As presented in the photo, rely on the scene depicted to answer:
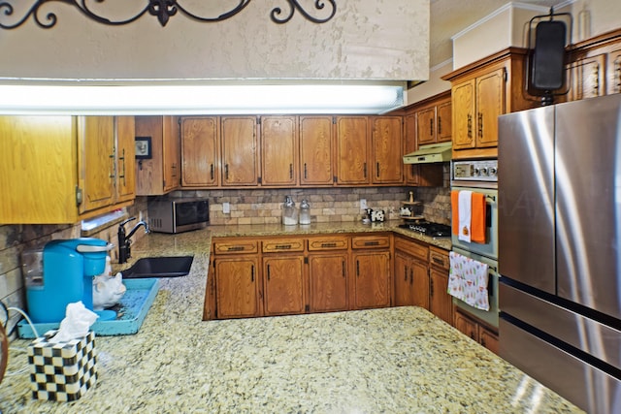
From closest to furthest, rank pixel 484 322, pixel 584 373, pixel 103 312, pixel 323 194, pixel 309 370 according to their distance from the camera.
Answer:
pixel 309 370
pixel 103 312
pixel 584 373
pixel 484 322
pixel 323 194

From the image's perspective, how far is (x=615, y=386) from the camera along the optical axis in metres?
1.66

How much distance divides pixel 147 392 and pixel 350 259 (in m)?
3.09

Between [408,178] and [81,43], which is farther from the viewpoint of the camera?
[408,178]

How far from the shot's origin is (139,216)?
355cm

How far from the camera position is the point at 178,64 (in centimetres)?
61

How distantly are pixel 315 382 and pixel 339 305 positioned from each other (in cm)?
301

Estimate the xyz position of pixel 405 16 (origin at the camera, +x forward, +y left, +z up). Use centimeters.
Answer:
(66, -17, 34)

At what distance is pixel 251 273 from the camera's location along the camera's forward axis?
3766 millimetres

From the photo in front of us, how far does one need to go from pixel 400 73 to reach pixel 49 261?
1.40 m

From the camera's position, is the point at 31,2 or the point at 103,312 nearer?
the point at 31,2

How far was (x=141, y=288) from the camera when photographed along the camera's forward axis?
1.88 m

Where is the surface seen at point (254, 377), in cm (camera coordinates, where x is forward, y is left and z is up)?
(102, 15, -47)

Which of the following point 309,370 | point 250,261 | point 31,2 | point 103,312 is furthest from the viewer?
point 250,261

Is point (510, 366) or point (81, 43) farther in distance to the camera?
point (510, 366)

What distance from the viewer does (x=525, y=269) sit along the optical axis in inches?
84.7

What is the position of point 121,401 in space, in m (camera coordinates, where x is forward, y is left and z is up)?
(0.92, 0.48, -0.49)

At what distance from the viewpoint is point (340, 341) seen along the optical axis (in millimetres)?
1228

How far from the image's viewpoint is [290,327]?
1362mm

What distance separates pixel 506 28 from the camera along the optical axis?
8.25 ft

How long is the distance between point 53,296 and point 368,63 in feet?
4.64

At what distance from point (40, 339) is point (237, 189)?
3337 mm

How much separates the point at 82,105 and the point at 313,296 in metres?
3.41
